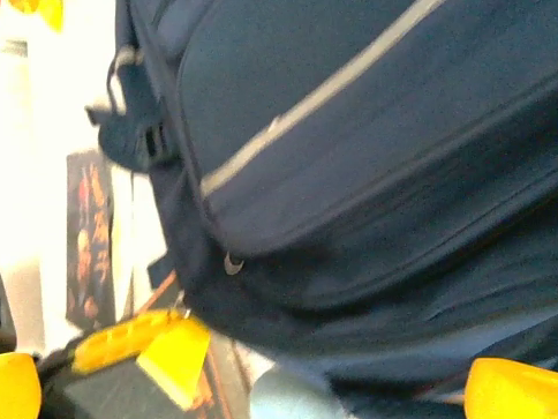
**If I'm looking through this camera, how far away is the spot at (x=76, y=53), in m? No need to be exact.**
0.56 metres

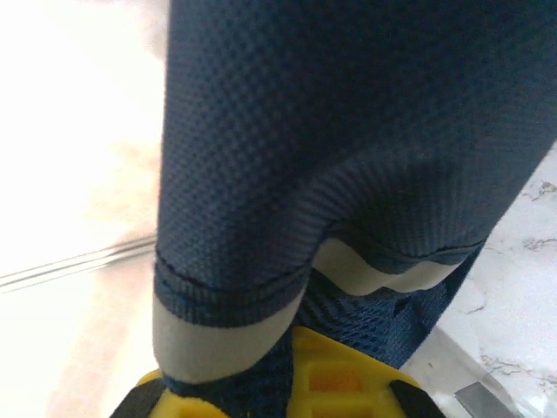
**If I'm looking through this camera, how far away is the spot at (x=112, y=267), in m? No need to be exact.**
0.79 metres

